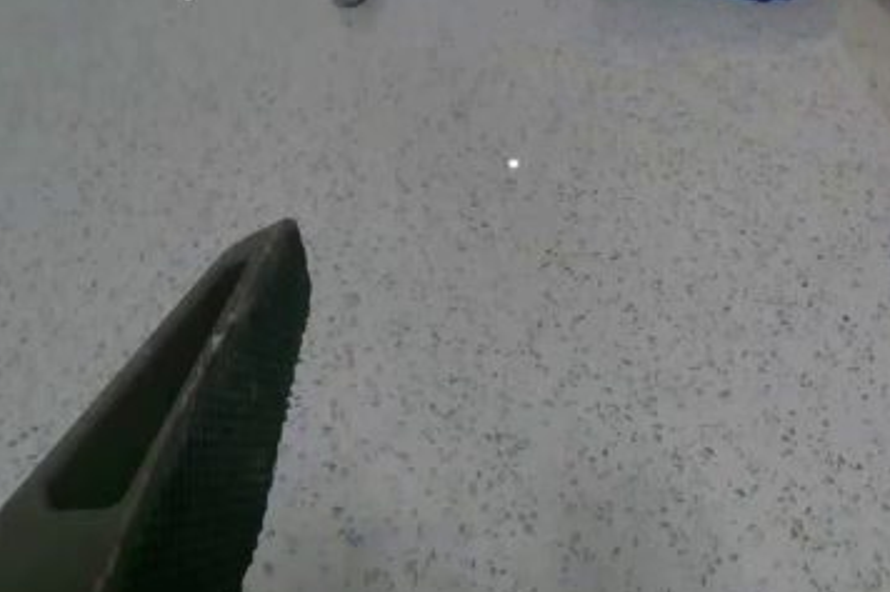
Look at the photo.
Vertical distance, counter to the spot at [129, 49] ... 0.0cm.
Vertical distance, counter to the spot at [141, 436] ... 19.0cm.
